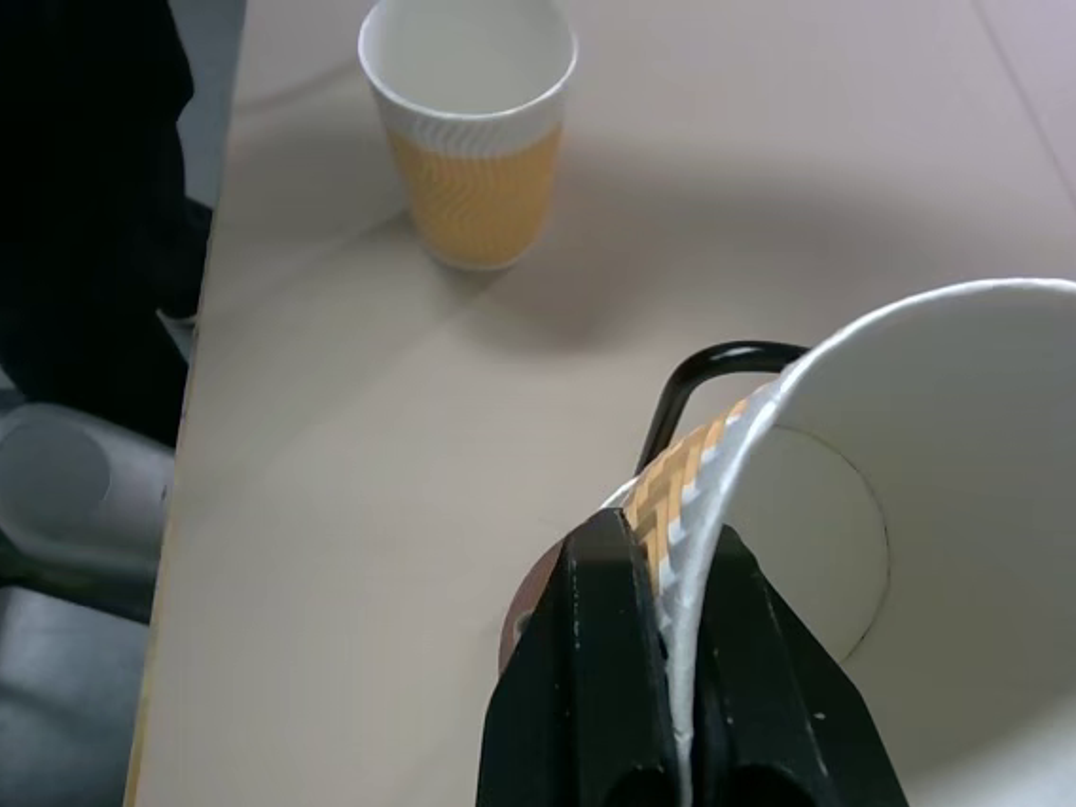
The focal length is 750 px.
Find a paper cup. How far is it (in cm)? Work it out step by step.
Position in the image: (468, 76)
Endpoints: (387, 134), (559, 134)
Size in pixels = 559 - 387 = 172 px
Actual size ≈ 5.9 cm
Distance = focal length × actual size / size in pixels = 750 × 5.9 / 172 = 25.7 cm
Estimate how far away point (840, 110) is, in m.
0.37
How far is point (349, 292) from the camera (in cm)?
30.0
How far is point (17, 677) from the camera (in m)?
0.95
